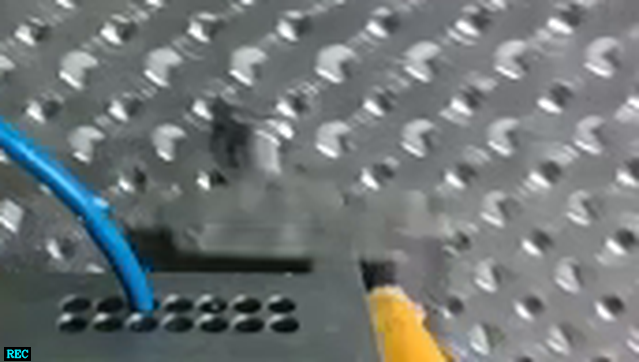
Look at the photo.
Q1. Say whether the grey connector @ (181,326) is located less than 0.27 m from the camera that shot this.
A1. Yes.

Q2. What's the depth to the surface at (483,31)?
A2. 0.26 m, roughly.

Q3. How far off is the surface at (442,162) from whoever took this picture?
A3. The depth is 0.28 m.

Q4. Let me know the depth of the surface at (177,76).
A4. Maybe 0.26 m.

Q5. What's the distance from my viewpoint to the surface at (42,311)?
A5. Around 0.12 m.

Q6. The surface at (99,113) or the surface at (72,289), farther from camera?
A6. Looks like the surface at (99,113).

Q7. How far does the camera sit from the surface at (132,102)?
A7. The camera is 0.27 m from the surface at (132,102).

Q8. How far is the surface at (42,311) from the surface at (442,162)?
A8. That's roughly 0.17 m.

